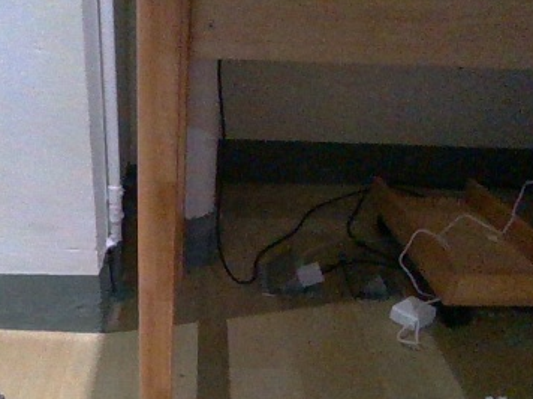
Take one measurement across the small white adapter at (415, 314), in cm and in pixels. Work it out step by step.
Physical span ~ 6.7 cm
Edge pixels: (395, 305), (431, 322)
Span in pixels = sqrt((431 - 395)**2 + (322 - 305)**2) = 40 px
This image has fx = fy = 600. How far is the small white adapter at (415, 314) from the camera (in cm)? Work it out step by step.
Depth = focal length * physical span / span in pixels = 600 * 6.7 / 40 = 100.5 cm
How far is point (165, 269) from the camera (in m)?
0.61
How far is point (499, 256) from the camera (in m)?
1.09
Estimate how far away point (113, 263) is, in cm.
100.2
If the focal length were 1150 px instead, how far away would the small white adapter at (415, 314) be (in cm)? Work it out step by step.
Depth = focal length * physical span / span in pixels = 1150 * 6.7 / 40 = 192.6 cm
